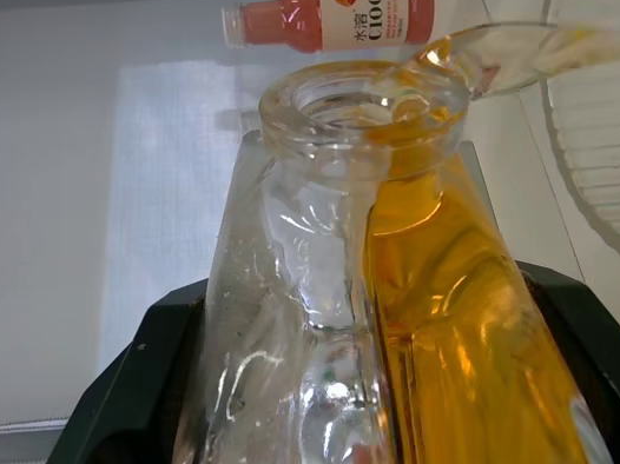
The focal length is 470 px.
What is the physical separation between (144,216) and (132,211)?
0.058 ft

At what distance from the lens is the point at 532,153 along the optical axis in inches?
10.42

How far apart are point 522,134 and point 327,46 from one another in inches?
9.44

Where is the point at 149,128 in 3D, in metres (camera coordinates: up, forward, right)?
(0.156, 0.702, -0.243)

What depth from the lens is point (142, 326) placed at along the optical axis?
0.07 m

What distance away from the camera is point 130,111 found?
0.69 metres

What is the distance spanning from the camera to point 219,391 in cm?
6.6

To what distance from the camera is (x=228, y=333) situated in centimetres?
7.0

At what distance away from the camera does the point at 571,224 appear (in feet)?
0.76

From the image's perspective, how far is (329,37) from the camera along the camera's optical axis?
44.0 cm

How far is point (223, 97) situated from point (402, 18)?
41.0 cm

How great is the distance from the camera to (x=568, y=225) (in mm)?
233

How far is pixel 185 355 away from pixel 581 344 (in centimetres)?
5.8

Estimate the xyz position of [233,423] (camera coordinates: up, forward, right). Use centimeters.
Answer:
(-2.6, 6.4, -1.1)

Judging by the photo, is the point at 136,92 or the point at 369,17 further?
the point at 136,92

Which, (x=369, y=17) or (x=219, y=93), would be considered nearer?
(x=369, y=17)

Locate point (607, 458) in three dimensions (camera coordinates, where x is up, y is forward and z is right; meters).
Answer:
(-0.031, 0.061, 0.040)

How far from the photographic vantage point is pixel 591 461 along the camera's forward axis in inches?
2.39

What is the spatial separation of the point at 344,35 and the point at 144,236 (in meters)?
0.40
